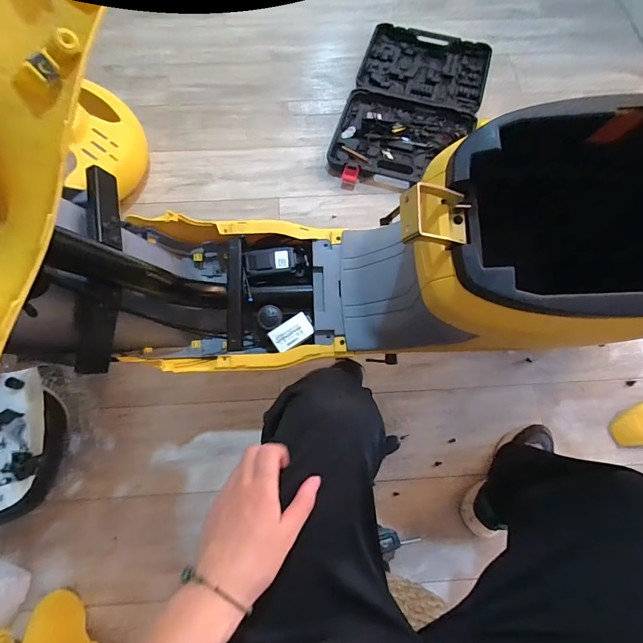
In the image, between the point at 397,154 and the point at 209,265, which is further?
the point at 397,154

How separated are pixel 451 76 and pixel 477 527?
53.02 inches

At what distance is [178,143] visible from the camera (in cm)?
118.9

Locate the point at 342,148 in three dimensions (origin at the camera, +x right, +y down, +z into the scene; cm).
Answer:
(6.4, -52.8, 114.0)

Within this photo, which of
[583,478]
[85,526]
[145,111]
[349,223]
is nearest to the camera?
[583,478]

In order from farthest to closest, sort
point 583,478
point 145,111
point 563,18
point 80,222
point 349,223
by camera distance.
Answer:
point 563,18
point 145,111
point 349,223
point 80,222
point 583,478

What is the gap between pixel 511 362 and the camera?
37.72 inches

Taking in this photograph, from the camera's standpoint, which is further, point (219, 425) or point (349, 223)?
point (349, 223)

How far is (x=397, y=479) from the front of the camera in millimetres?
855

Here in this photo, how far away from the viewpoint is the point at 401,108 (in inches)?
47.62

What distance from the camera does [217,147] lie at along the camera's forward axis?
1206 millimetres

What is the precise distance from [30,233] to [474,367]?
94.6 centimetres

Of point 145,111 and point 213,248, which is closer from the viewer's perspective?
point 213,248

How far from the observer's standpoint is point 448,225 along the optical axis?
1.365ft

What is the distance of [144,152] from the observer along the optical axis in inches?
42.78

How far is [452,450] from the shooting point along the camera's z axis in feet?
2.85

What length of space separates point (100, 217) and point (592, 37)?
1775 millimetres

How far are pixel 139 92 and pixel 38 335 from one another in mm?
1085

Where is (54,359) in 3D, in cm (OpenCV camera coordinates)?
(-36.4, 5.1, 51.2)

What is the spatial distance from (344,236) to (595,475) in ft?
1.76

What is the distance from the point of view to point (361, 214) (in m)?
1.08

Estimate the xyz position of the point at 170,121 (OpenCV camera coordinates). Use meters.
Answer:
(-0.488, -0.648, 1.211)

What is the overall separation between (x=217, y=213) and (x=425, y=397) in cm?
73.2
